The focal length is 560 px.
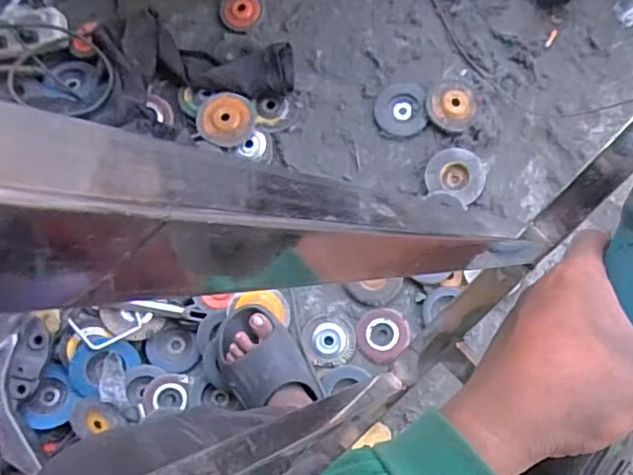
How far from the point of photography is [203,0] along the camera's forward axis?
1.12m

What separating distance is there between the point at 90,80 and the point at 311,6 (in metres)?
0.41

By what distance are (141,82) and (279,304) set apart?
0.44 meters

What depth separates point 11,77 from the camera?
101.9cm

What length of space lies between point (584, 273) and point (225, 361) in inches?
26.47

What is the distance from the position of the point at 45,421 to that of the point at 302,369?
1.308 ft

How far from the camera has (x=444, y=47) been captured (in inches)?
40.17

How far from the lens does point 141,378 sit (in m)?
0.91

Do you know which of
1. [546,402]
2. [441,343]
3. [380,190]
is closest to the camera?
[546,402]

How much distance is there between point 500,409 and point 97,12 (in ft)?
3.65

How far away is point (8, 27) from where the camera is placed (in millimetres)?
1093

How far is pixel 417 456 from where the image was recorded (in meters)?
0.23

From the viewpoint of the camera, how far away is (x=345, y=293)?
91.8 centimetres

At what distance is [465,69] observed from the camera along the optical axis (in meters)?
1.00

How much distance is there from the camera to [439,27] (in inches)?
40.76

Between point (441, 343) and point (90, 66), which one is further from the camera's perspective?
point (90, 66)

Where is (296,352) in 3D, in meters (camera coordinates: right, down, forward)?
(-0.026, 0.180, 0.850)

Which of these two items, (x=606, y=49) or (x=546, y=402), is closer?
(x=546, y=402)

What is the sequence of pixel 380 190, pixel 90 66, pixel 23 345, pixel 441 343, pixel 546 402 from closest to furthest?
pixel 546 402 → pixel 441 343 → pixel 23 345 → pixel 380 190 → pixel 90 66

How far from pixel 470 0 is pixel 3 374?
972mm

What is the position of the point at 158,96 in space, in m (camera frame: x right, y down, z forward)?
(-0.263, -0.232, 1.062)

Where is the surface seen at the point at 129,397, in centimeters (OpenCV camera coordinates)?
(-29.0, 25.8, 89.7)
